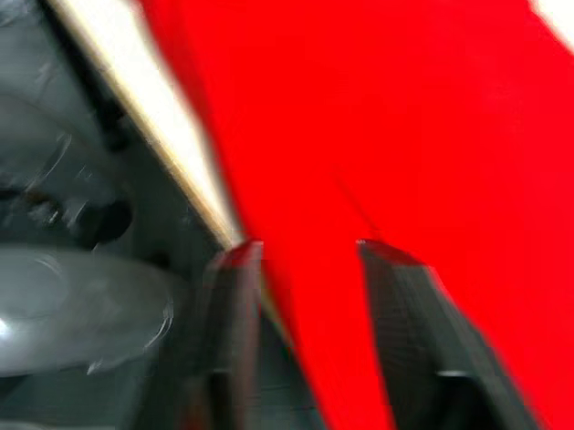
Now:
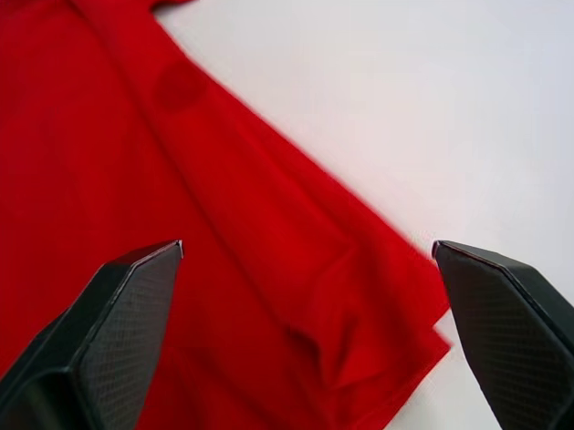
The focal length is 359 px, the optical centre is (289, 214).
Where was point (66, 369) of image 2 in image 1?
on the gripper
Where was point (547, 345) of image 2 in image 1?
on the gripper
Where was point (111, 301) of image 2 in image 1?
on the gripper
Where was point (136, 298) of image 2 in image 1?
on the gripper
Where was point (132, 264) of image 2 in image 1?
on the gripper
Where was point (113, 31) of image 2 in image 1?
out of view
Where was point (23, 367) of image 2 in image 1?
on the gripper
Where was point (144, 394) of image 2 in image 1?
on the gripper
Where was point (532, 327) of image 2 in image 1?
on the gripper
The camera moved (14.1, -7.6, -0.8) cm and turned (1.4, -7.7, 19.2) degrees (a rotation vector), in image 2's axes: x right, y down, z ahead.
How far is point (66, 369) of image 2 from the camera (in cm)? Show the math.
Match in image 1: it moves with the camera, so can't triangulate
Depth by eye ≈ 5.3 cm
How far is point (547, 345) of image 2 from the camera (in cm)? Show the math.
Match in image 1: it moves with the camera, so can't triangulate
Depth by eye ≈ 6.0 cm
